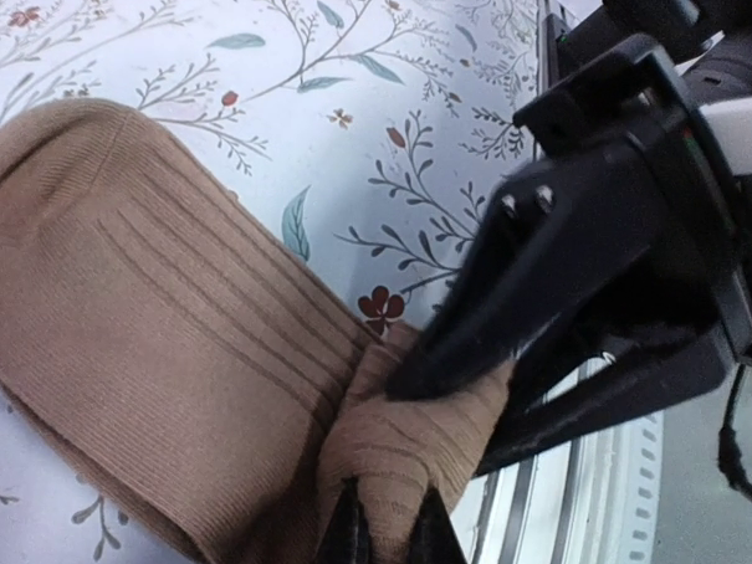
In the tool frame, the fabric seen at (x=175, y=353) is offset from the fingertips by 2.0 in left, 1.4 in up and 0.5 in forward.
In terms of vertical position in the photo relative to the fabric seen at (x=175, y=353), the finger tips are further down.
